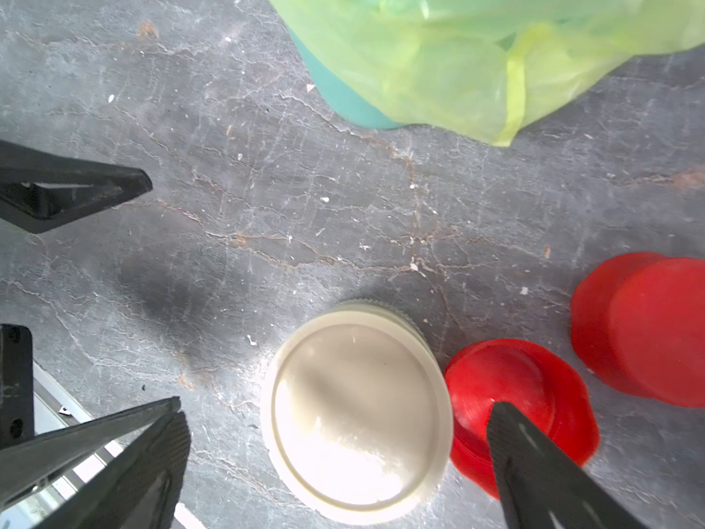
Could you check if point x=590, y=506 is closer to the camera than 4 cm? Return a boolean.
false
Could you check if point x=348, y=365 is closer to the camera than 28 cm? Return a boolean.
true
Could you check if point x=32, y=38 is closer to the camera than 50 cm? Return a boolean.
true
Could you check if point x=400, y=268 is closer to the camera than 10 cm? Return a boolean.
false
